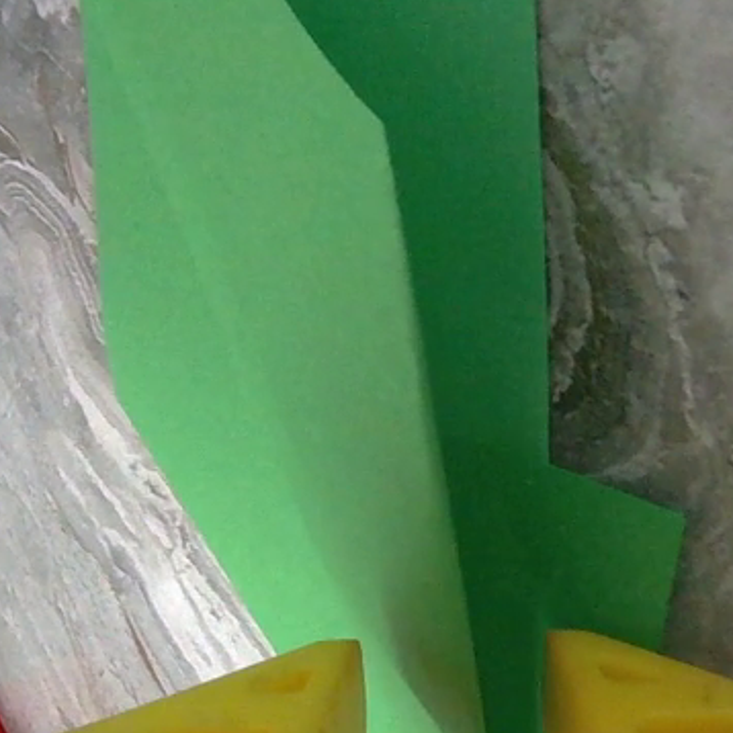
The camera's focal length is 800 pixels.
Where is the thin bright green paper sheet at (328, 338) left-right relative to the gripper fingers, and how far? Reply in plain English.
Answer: Seen from the wrist camera, the thin bright green paper sheet at (328, 338) is offset from the fingertips by 0.7 inches to the left.
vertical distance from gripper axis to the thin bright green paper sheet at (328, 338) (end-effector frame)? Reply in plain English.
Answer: For the arm to point straight at the thin bright green paper sheet at (328, 338), its up/down shift in the gripper's own frame is 1.0 inches up.
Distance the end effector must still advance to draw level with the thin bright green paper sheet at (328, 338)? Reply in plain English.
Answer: Along the tool axis, the thin bright green paper sheet at (328, 338) sits beyond the tool tip by 1.5 inches.
